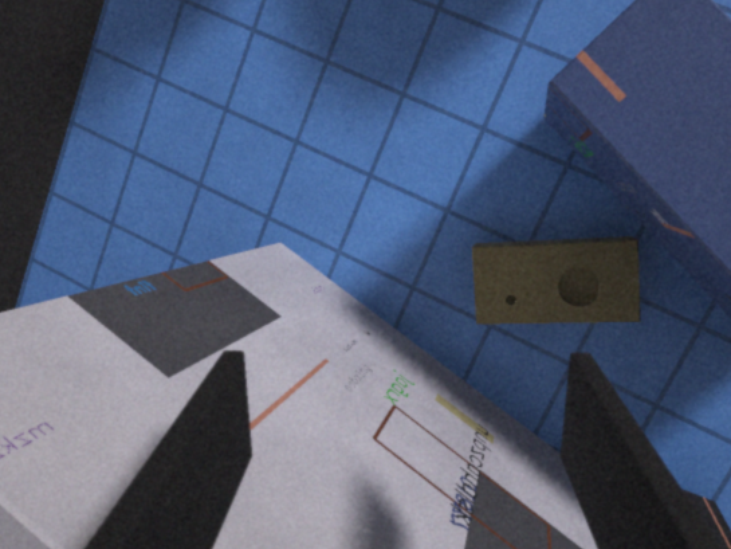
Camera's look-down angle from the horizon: 70°
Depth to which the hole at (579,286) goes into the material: 0.005 metres
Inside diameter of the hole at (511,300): 0.004 metres
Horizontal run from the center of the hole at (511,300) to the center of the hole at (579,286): 0.028 metres
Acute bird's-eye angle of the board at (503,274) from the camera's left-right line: 5°
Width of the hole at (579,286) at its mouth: 0.017 metres
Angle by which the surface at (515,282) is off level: 0°
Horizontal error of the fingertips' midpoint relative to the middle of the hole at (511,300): 0.016 metres
